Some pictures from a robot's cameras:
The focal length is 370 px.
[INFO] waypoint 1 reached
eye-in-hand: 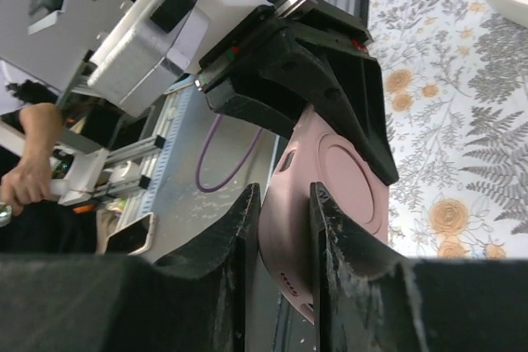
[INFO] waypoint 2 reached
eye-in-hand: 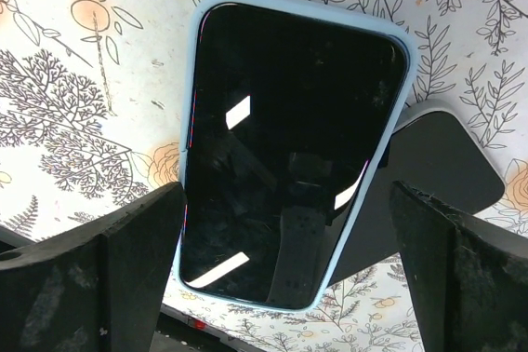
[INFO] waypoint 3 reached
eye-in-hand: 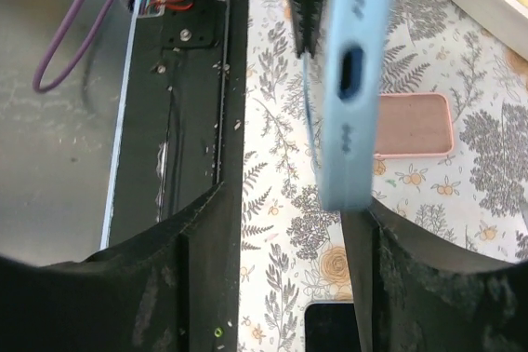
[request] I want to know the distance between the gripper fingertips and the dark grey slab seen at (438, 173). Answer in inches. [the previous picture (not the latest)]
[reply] 2.7 inches
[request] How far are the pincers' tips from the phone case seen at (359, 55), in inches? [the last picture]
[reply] 3.4 inches
